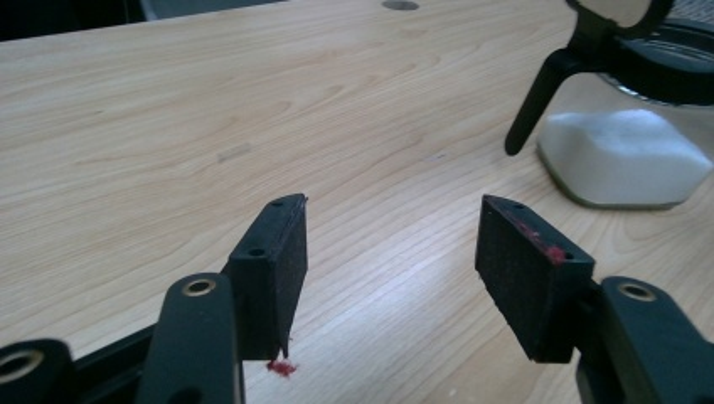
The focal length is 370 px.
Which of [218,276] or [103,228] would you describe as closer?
[218,276]

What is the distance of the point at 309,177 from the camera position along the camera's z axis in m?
0.215

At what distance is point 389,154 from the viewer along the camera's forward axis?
0.235 meters

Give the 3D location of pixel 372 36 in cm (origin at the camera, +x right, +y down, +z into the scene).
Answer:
(1.7, -17.9, 39.1)

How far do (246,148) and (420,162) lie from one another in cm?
11.0

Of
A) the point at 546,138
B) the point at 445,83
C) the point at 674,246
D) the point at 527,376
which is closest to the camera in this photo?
the point at 527,376

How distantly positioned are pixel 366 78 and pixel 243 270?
0.275m

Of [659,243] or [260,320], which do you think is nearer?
[260,320]

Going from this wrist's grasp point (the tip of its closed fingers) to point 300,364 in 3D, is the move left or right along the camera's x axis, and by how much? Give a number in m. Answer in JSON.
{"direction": "left", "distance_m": 0.031}

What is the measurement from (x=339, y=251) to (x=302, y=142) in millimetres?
94

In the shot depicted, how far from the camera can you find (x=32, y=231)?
0.175 m

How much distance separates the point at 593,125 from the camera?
0.191m

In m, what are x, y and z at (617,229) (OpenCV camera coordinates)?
(0.140, 0.015, 0.195)

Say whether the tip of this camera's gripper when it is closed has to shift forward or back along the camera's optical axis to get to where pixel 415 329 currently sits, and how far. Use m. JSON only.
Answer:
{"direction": "forward", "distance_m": 0.035}

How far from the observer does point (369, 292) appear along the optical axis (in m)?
0.161

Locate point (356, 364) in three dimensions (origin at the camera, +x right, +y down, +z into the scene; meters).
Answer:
(0.000, 0.061, 0.137)

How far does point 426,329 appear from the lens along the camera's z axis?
5.85 inches

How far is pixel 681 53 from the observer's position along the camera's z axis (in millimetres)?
195

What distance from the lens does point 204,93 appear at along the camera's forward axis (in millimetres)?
282

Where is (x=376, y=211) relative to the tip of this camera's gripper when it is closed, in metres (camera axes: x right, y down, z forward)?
(0.001, -0.003, 0.084)

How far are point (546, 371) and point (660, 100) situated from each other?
0.415 ft

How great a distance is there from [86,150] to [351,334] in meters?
0.199

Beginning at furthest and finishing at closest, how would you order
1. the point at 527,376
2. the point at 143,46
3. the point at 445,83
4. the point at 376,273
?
the point at 143,46
the point at 445,83
the point at 376,273
the point at 527,376

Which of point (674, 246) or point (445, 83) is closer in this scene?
point (674, 246)

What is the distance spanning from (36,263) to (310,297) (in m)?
0.124

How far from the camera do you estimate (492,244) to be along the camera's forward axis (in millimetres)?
93

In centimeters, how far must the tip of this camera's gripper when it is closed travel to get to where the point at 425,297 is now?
6.1
